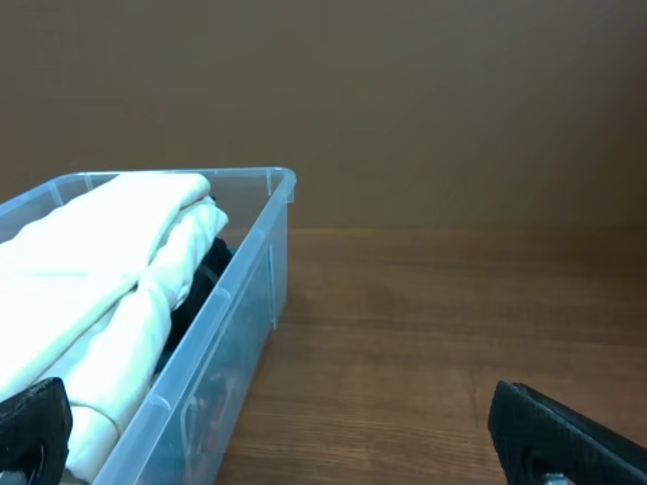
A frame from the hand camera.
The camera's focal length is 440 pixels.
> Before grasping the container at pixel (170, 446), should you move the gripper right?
No.
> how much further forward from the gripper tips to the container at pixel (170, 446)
5.5 cm or so.
